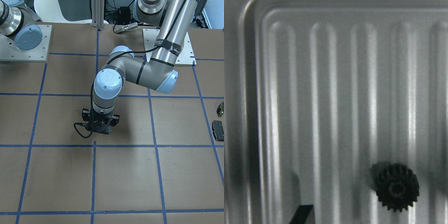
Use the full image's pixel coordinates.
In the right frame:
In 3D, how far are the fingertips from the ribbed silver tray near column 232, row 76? That's about 11 cm.
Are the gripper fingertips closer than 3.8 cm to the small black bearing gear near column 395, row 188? yes
